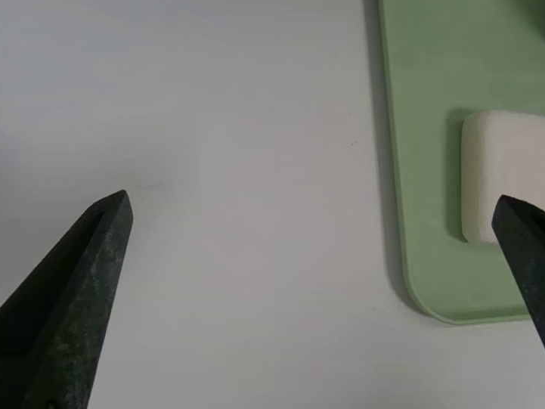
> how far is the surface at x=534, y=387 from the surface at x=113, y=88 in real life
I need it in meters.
0.32
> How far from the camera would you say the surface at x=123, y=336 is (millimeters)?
271
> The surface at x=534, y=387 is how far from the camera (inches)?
12
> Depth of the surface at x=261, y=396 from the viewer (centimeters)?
28
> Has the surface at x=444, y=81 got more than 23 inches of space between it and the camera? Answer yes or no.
No.
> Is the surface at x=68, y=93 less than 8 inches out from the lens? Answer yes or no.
No.
